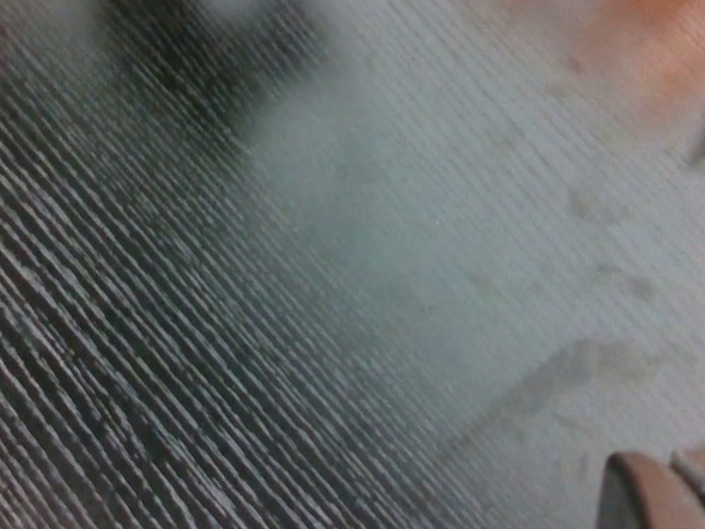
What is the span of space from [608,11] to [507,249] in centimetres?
12.5

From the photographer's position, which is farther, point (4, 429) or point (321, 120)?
point (321, 120)

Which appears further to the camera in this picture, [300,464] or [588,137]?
[588,137]

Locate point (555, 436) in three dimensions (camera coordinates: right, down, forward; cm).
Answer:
(7.5, 6.4, 32.0)

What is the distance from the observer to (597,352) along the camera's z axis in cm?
33.5

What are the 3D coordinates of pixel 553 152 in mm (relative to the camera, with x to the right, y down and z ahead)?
(83, -46, 358)

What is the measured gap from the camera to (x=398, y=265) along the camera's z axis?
32.8cm

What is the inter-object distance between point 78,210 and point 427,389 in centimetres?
14.3

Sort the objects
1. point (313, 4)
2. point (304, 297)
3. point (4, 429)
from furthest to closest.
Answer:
1. point (313, 4)
2. point (304, 297)
3. point (4, 429)

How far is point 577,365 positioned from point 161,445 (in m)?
0.16

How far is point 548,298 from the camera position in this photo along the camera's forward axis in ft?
1.11

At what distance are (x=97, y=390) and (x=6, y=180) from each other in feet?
0.28

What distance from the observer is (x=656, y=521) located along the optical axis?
95 mm

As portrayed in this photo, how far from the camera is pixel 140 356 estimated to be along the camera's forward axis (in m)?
0.30

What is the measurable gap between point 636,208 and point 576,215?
27mm

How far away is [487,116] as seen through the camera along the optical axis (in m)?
0.36

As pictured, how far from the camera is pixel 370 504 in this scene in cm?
29.8

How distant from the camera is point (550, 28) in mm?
376

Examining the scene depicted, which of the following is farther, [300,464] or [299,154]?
[299,154]

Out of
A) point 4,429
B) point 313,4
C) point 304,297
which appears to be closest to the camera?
point 4,429

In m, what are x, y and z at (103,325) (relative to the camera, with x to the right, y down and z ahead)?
(-0.088, 0.022, 0.298)

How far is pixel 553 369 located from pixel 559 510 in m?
0.05

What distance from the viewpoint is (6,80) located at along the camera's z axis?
1.043 feet
